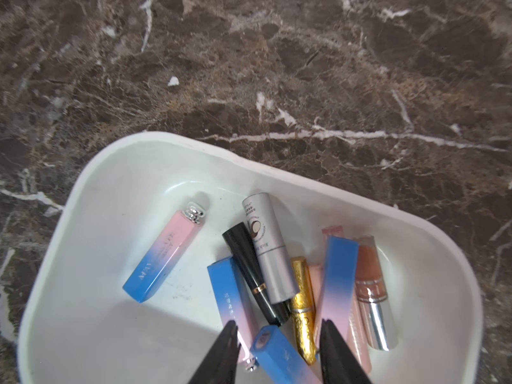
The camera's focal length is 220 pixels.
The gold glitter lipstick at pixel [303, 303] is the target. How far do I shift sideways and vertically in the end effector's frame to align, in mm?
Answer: Right: 18 mm / down: 56 mm
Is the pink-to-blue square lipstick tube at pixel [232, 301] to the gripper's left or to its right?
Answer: Left
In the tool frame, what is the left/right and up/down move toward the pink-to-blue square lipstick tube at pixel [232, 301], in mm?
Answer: Left: 35 mm / down: 53 mm
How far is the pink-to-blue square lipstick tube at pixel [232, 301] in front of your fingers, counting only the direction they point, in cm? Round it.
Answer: 5 cm
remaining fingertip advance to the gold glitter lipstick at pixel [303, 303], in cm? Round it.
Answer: 5 cm
